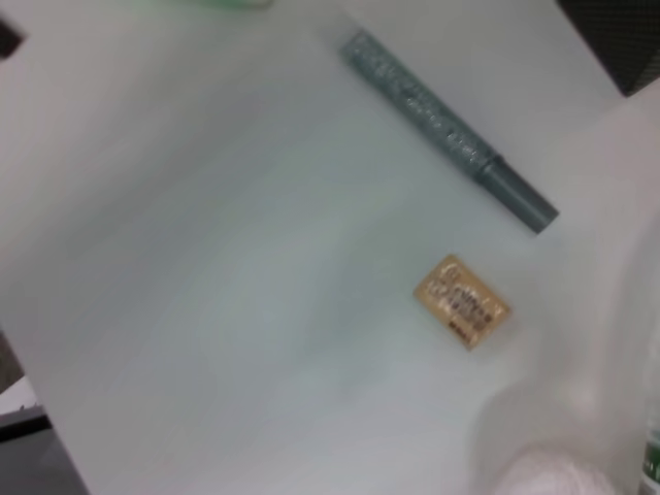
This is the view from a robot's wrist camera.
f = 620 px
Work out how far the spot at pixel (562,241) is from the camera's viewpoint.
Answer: About 0.25 meters.
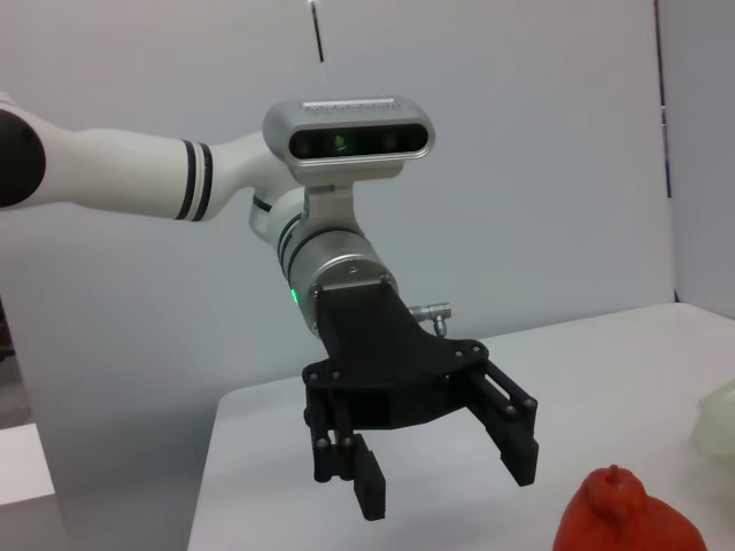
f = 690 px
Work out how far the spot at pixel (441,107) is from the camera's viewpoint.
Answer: About 0.84 meters.
